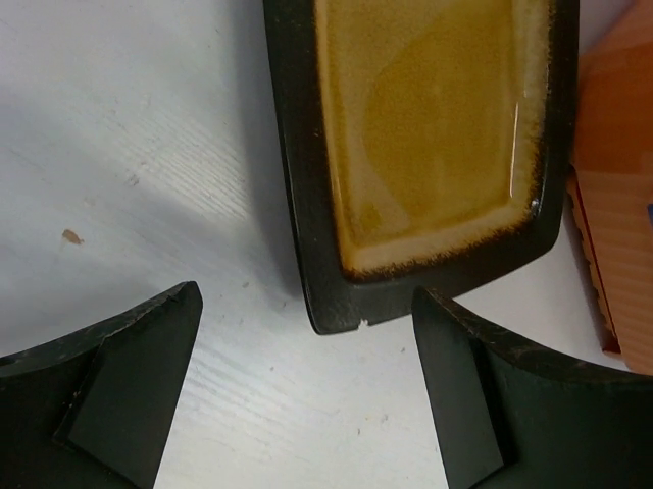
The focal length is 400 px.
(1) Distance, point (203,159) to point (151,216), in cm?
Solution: 3.0cm
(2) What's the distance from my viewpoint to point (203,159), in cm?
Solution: 16.0cm
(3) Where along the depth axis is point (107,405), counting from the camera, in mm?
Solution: 86mm
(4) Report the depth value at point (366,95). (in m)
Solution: 0.184m
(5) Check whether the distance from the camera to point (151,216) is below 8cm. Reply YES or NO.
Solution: NO
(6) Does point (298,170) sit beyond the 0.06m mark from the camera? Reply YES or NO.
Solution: YES
